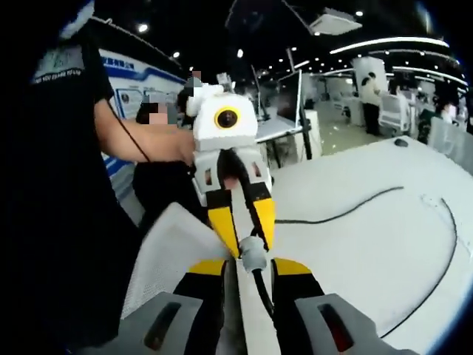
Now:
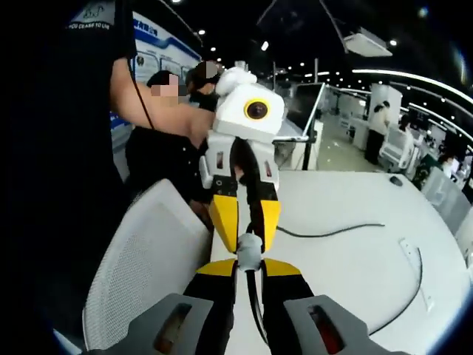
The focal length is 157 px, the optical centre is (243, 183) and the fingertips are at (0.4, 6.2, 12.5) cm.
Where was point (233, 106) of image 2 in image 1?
[205, 123]
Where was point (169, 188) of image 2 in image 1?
[179, 210]
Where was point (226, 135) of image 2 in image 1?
[211, 151]
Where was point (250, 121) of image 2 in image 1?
[225, 131]
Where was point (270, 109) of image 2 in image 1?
[239, 114]
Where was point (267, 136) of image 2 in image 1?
[248, 139]
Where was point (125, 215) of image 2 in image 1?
[141, 246]
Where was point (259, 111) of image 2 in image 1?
[228, 119]
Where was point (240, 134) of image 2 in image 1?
[223, 146]
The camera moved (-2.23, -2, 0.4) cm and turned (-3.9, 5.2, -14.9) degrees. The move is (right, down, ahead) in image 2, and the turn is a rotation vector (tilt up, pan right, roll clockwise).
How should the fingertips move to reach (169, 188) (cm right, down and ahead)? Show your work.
Same point in image 1: (179, 210)
Lens distortion: small
With the camera's turn undone = (179, 210) rotated by (3.9, -5.2, 14.9) degrees = (159, 180)
Disparity in x = 159 - 169 = -10 px
Pixels from centre = 159 - 243 = -84 px
Depth = (focal length * move right - pixels from centre * move ahead) / disparity = (157 * (-2.23) - (-84) * 0.4) / (-10) = (-350.11 - (-33.6)) / (-10) = -316.51 / (-10) = 31.7 cm
Right of the camera: about -16.3 cm
Down from the camera: about 1.1 cm
Offset = (right, down, depth) - fingertips = (-16.3, 1.1, 31.7) - (0.4, 6.2, 12.5) = (-16.7, -5.1, 19.2) cm
Between the fingers? no
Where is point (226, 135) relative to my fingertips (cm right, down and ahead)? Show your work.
Same point in image 1: (211, 151)
Lens distortion: small
With the camera's turn undone = (211, 151) rotated by (3.9, -5.2, 14.9) degrees = (206, 130)
Disparity in x = 206 - 226 = -20 px
Pixels from centre = 206 - 243 = -37 px
Depth = (focal length * move right - pixels from centre * move ahead) / disparity = (157 * (-2.23) - (-37) * 0.4) / (-20) = (-350.11 - (-14.8)) / (-20) = -335.31 / (-20) = 16.8 cm
Right of the camera: about -1.9 cm
Down from the camera: about -5.4 cm
Offset = (right, down, depth) - fingertips = (-1.9, -5.4, 16.8) - (0.4, 6.2, 12.5) = (-2.3, -11.6, 4.3) cm
Between the fingers? no
